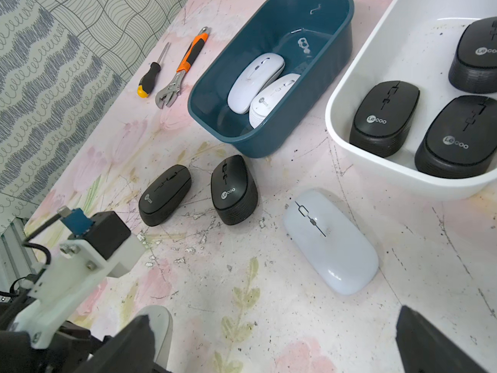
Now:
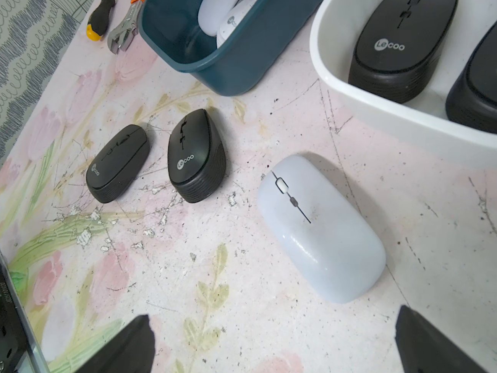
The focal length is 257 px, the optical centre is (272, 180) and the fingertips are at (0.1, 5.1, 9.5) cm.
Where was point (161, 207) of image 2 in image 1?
[201, 229]
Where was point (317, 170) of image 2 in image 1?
[329, 201]
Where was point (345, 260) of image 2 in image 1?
[350, 264]
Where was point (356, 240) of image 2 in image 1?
[358, 249]
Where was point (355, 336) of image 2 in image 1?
[358, 320]
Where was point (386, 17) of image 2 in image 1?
[374, 101]
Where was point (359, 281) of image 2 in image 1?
[361, 280]
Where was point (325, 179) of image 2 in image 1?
[335, 207]
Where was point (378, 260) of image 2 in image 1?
[374, 264]
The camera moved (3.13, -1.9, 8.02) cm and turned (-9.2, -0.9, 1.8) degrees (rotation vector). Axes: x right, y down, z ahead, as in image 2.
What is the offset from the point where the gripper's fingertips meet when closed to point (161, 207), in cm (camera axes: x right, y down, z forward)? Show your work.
Match in image 1: (201, 229)
Lens distortion: small
Corrected for the turn = (201, 229) rotated by (9.2, 0.9, -1.8) degrees = (207, 189)
Shift in x = 207 - 161 = 46 px
Pixels from centre = 207 - 272 = -65 px
Depth = (focal length * move right - pixels from centre * move ahead) / shift = (257 * 3.13 - (-65) * 8.02) / 46 = (804.41 - (-521.3)) / 46 = 1325.71 / 46 = 28.8 cm
Right of the camera: about -12.4 cm
Down from the camera: about 2.8 cm
Offset = (right, down, depth) - fingertips = (-12.4, 2.8, 28.8) - (0.1, 5.1, 9.5) = (-12.5, -2.3, 19.3) cm
Between the fingers? no
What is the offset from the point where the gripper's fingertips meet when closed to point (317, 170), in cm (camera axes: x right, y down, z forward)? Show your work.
Match in image 1: (329, 201)
Lens distortion: small
Corrected for the turn = (329, 201) rotated by (9.2, 0.9, -1.8) degrees = (333, 158)
Shift in x = 333 - 317 = 16 px
Pixels from centre = 333 - 272 = 61 px
Depth = (focal length * move right - pixels from centre * move ahead) / shift = (257 * 3.13 - 61 * 8.02) / 16 = (804.41 - 489.22) / 16 = 315.19 / 16 = 19.7 cm
Right of the camera = (x - centre x) * depth / focal length = (317 - 272) * 19.7 / 257 = 3.4 cm
Down from the camera = (y - centre y) * depth / focal length = (170 - 180) * 19.7 / 257 = -0.8 cm
Offset = (right, down, depth) - fingertips = (3.4, -0.8, 19.7) - (0.1, 5.1, 9.5) = (3.3, -5.9, 10.2) cm
Between the fingers? no
